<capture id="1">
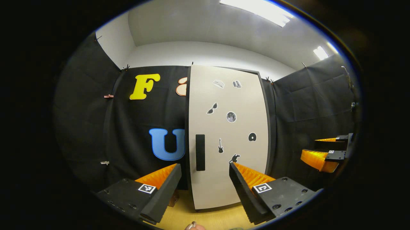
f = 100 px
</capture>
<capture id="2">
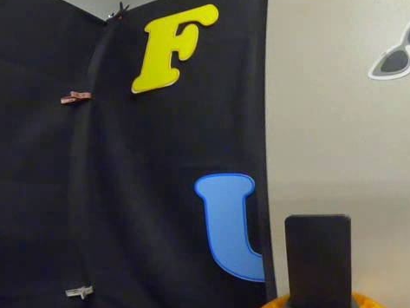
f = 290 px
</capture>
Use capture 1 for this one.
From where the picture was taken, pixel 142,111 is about 32.0 inches away.
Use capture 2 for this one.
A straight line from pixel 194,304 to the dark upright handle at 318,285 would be 23.7 inches long.
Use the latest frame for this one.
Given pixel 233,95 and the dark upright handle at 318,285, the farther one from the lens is pixel 233,95.
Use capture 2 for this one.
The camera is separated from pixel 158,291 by 25.1 inches.
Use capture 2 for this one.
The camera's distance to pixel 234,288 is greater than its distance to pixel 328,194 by 17.4 inches.
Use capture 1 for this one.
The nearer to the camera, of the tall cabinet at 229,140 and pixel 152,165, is the tall cabinet at 229,140.
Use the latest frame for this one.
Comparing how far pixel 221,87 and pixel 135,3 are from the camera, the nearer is pixel 221,87.
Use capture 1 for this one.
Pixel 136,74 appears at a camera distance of 33.3 inches.
